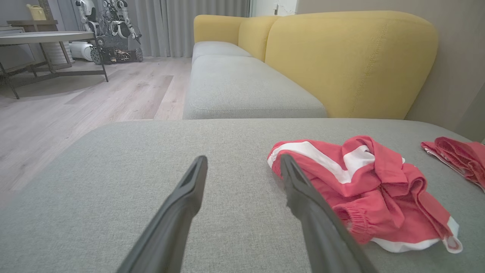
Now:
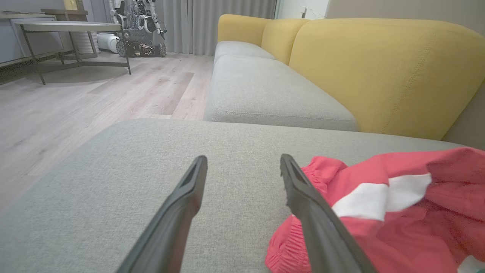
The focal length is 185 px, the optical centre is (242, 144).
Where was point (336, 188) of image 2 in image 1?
hidden
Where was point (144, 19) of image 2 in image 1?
[118, 24]
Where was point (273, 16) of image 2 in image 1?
[247, 14]
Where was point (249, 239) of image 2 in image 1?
[218, 211]
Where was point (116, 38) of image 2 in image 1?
[90, 46]
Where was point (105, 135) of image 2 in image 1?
[86, 139]
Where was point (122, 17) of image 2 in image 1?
[95, 24]
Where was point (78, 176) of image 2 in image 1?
[62, 177]
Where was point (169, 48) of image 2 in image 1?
[146, 52]
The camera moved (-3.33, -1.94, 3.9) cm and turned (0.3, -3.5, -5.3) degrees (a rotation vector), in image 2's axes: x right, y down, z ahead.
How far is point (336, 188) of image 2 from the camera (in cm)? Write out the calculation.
In image 1: hidden, so can't triangulate
Depth by eye ≈ 19.1 cm
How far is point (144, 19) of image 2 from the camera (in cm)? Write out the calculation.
In image 1: (118, 24)
Lens distortion: too large to triangulate
Depth by eye ≈ 273.0 cm
